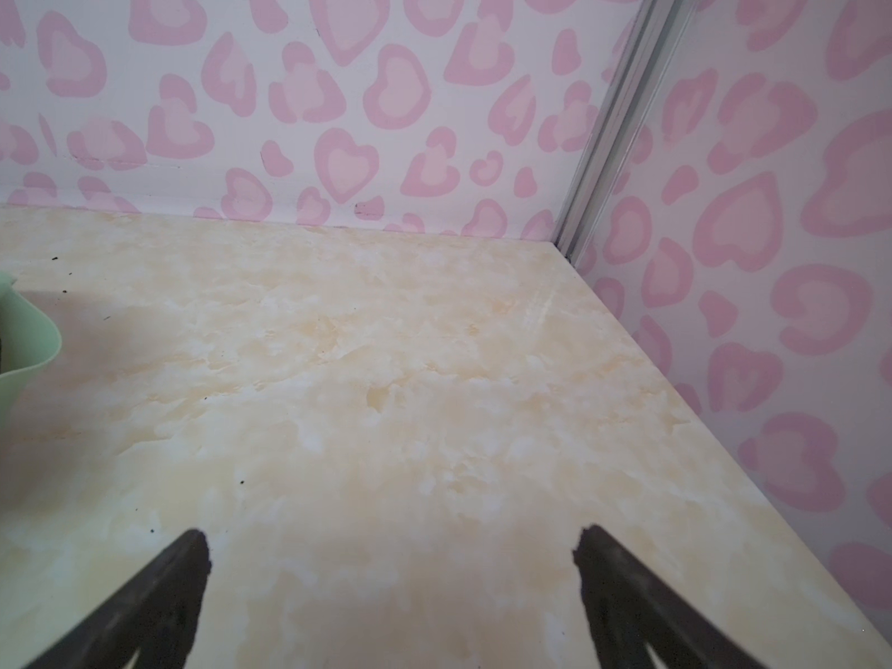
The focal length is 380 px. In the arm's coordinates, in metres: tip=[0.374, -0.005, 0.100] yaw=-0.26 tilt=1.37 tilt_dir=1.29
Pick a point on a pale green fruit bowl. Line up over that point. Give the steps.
Pale green fruit bowl: at (31, 340)
Going straight down, the gripper lands at: (364, 660)
Offset right in the picture ≈ -0.170 m
Offset up in the picture ≈ 0.101 m
Picture right, in the arm's axes = (cos(yaw), sin(yaw)) = (cos(-0.26), sin(-0.26)) = (0.966, -0.257)
Picture up, in the arm's axes = (-sin(yaw), cos(yaw)) = (0.257, 0.966)
Move = offset right · picture right + offset up · picture up = -0.170 · (0.966, -0.257) + 0.101 · (0.257, 0.966) = (-0.138, 0.141) m
Goal = tip + move = (0.374, -0.005) + (-0.138, 0.141) = (0.236, 0.136) m
Distance to move = √((-0.138)² + 0.141²) = 0.197 m
Lined up to begin with (within 0.02 m)? 0.197 ≥ 0.02, so no
